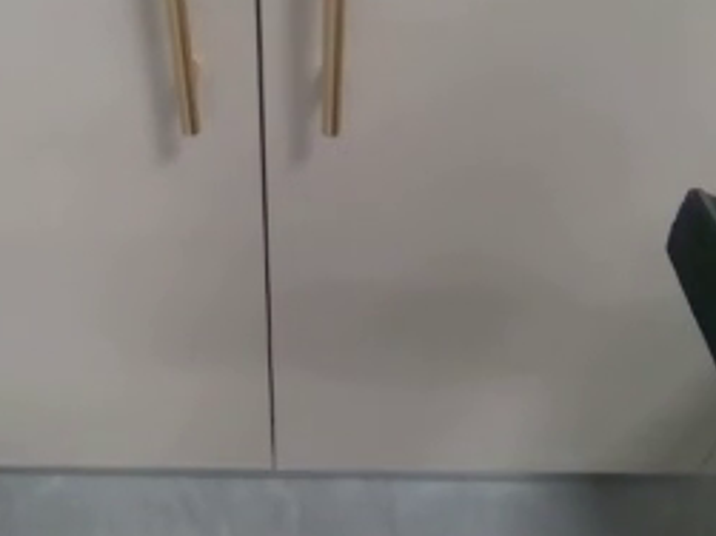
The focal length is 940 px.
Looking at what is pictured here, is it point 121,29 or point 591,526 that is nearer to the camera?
point 121,29

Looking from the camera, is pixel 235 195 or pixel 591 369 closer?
pixel 235 195

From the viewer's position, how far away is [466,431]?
0.845m

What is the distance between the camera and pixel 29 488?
952mm

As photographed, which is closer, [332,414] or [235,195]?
[235,195]

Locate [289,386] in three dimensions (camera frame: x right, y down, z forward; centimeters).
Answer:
(-6.1, 9.8, 77.4)

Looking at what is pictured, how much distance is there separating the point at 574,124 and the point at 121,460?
1.713 feet

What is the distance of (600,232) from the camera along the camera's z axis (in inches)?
25.42

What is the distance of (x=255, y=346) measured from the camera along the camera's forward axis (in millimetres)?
728

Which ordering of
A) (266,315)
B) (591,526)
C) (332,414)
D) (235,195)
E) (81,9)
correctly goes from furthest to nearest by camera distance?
(591,526) → (332,414) → (266,315) → (235,195) → (81,9)

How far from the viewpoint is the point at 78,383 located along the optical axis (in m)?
0.754

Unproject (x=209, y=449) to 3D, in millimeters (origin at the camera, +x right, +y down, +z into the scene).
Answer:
(-141, 167, 847)

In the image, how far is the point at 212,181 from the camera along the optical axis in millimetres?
585

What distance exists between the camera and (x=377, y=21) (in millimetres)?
503

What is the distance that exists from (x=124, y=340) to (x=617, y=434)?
447 millimetres

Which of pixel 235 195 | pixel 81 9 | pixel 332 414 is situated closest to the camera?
pixel 81 9

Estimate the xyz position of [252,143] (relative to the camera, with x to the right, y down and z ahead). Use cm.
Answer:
(-6.7, -7.6, 56.4)

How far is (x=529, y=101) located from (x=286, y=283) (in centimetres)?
21.9

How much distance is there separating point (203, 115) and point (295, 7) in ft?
0.304

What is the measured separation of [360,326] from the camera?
71.5 cm

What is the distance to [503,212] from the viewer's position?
625 mm

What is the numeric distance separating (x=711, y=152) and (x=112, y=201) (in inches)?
14.82

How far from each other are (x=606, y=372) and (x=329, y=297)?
0.816 feet
